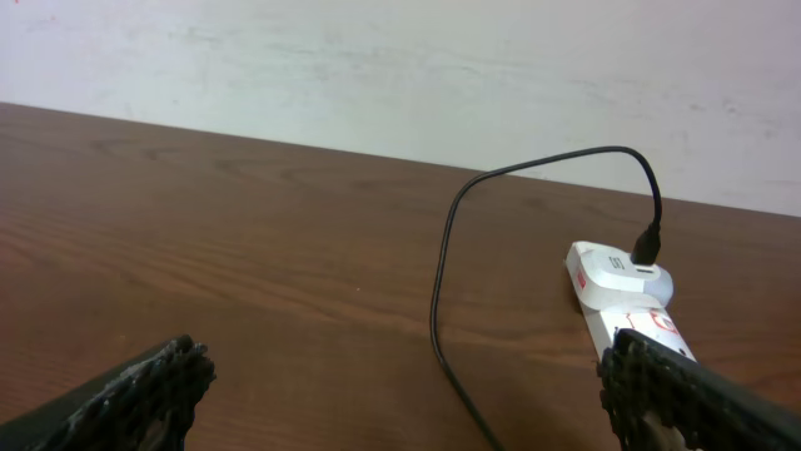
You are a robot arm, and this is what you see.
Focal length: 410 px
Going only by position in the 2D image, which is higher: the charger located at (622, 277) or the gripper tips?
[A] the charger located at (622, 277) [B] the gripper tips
A
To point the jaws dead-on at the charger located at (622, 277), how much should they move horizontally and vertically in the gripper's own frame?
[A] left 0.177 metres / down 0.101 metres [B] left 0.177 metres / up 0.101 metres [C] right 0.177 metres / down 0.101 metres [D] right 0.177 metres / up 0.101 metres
C
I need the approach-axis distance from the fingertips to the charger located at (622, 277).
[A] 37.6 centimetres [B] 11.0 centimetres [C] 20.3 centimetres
C
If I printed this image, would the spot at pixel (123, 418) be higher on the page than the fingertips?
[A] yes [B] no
B
